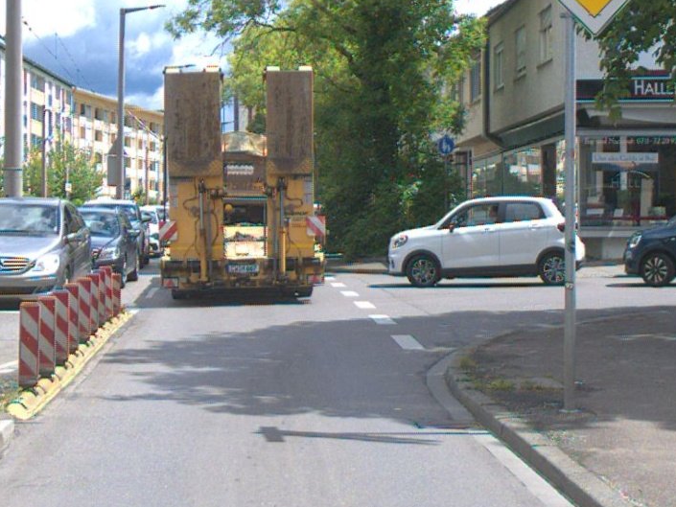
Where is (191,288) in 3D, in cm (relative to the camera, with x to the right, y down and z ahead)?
(-224, 51, 2355)

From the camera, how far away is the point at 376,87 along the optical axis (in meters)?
40.5

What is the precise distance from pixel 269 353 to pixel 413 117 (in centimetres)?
2311

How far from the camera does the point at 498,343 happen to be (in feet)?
52.9

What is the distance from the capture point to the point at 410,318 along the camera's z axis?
67.5 feet

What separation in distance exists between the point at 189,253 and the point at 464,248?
21.9ft

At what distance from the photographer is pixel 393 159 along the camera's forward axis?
1610 inches

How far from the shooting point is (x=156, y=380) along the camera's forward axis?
13.5m

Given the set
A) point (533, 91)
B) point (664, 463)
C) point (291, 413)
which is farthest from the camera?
point (533, 91)

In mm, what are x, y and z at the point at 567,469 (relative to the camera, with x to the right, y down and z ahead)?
(1302, 1170, 8903)

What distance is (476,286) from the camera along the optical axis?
93.2 feet

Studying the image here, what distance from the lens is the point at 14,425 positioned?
32.3ft

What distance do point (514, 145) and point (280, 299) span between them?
20380 mm

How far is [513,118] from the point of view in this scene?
42.1 m

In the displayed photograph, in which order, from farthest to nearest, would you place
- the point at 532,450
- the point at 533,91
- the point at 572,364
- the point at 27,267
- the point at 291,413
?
the point at 533,91, the point at 27,267, the point at 572,364, the point at 291,413, the point at 532,450

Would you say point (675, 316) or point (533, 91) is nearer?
point (675, 316)

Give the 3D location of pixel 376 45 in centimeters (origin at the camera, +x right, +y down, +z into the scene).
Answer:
(99, -516, 4023)

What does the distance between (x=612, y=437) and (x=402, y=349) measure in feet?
22.8

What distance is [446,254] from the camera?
28.2 metres

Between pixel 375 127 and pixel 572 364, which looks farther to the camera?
pixel 375 127

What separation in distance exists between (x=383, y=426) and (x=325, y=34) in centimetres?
2956

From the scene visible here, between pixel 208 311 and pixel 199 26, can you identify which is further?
pixel 199 26

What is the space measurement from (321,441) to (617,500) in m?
2.87
